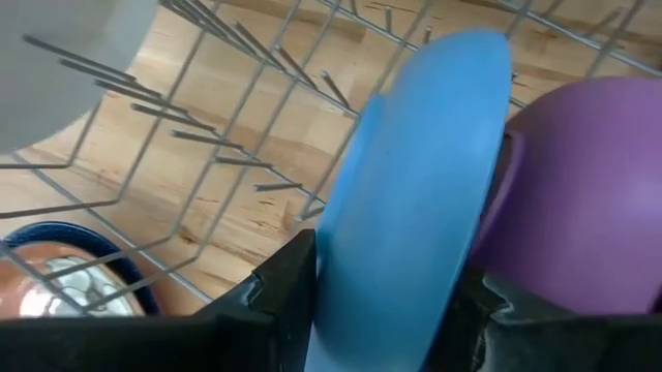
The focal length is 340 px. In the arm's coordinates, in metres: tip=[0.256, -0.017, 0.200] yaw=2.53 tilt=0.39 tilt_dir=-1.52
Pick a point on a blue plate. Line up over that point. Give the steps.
Blue plate: at (398, 226)
Spot straight below the gripper: (362, 241)
Gap right in the picture: about 0.013 m
Gap up in the picture: about 0.010 m
Picture right, in the arm's axes = (cos(yaw), sin(yaw)) = (cos(2.53), sin(2.53)) = (-0.819, 0.574)
Picture up, in the arm's axes = (-sin(yaw), cos(yaw)) = (-0.574, -0.819)
Move = gap right * picture right + gap up * picture up = 0.013 * (-0.819, 0.574) + 0.010 * (-0.574, -0.819) = (-0.016, -0.001) m
Target = tip + move = (0.256, -0.017) + (-0.016, -0.001) = (0.240, -0.018) m
Length of the move = sqrt((-0.016)^2 + (-0.001)^2) = 0.016 m
Already lined up (within 0.02 m)? 0.016 < 0.02, so yes
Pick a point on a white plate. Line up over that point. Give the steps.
White plate: at (97, 29)
Spot straight below the gripper: (362, 241)
Gap right in the picture: about -0.231 m
Gap up in the picture: about 0.133 m
Picture right, in the arm's axes = (cos(yaw), sin(yaw)) = (cos(2.53), sin(2.53)) = (-0.819, 0.574)
Picture up, in the arm's axes = (-sin(yaw), cos(yaw)) = (-0.574, -0.819)
Move = gap right * picture right + gap up * picture up = -0.231 * (-0.819, 0.574) + 0.133 * (-0.574, -0.819) = (0.113, -0.242) m
Target = tip + move = (0.256, -0.017) + (0.113, -0.242) = (0.369, -0.259) m
Length of the move = sqrt(0.113^2 + (-0.242)^2) = 0.267 m
Already lined up (within 0.02 m)? 0.267 >= 0.02, so no
